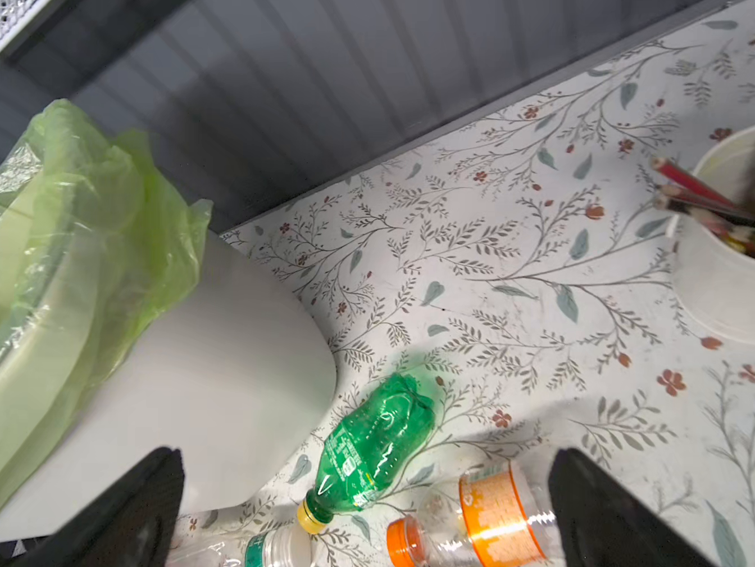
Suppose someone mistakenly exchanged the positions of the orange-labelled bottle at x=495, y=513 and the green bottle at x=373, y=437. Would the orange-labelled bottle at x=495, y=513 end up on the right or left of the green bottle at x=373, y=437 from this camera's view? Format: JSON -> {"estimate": "left"}
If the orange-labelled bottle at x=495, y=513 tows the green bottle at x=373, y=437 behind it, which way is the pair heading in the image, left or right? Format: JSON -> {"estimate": "right"}
